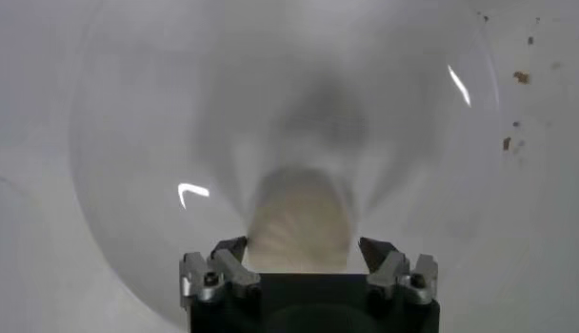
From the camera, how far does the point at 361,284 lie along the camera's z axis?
6.21 inches

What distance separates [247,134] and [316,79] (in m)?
0.068

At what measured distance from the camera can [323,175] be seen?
0.250 m

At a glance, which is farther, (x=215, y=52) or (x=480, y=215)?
(x=480, y=215)

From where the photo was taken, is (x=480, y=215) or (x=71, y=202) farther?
(x=480, y=215)

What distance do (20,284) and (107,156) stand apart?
130mm

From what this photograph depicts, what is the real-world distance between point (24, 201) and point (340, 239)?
0.808 feet

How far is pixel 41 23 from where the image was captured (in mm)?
221

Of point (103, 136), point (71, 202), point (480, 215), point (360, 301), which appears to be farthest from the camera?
point (480, 215)

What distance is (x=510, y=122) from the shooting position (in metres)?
0.266

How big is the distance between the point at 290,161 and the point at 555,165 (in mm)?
238

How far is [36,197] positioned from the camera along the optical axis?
0.234 m

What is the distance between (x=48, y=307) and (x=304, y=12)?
0.992ft

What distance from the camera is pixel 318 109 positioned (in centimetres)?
24.4

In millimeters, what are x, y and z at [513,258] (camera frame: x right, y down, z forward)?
(206, 84, 283)

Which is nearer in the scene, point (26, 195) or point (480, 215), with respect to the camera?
point (26, 195)

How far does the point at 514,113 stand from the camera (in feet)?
0.870

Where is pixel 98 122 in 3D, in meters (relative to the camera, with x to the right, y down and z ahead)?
(-0.132, -0.030, 0.214)

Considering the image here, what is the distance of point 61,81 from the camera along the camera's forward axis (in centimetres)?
22.6

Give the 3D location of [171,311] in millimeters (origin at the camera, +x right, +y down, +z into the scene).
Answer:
(-86, 105, 224)

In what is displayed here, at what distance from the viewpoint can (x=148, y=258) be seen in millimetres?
228

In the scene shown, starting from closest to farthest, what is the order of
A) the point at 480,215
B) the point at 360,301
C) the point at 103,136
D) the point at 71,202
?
1. the point at 360,301
2. the point at 103,136
3. the point at 71,202
4. the point at 480,215

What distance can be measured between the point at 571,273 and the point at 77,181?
0.429 meters
